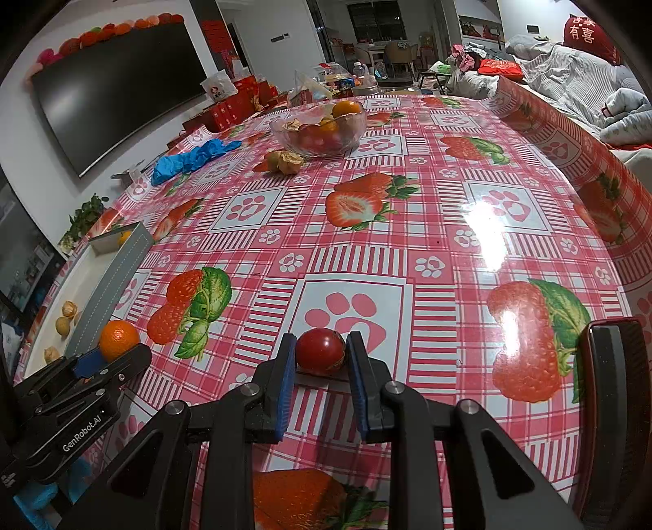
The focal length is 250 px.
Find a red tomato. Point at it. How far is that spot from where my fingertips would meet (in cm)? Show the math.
Where the fingertips would meet: pixel (321, 347), depth ≈ 12.9 cm
Red tomato: pixel (320, 346), depth ≈ 11.1 cm
Ahead = object depth − fingertip depth = 11.1 − 12.9 = -1.8 cm
Right of the fingertips ≈ -0.1 cm
Down from the fingertips ≈ -0.6 cm
Distance = √(ahead² + right² + down²) = √((-1.8)² + (-0.1)² + (-0.6)²) = 1.9 cm
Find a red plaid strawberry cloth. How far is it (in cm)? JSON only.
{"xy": [492, 212], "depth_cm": 16.3}
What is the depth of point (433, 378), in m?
0.11
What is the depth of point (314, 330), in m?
0.12
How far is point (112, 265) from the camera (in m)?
0.21
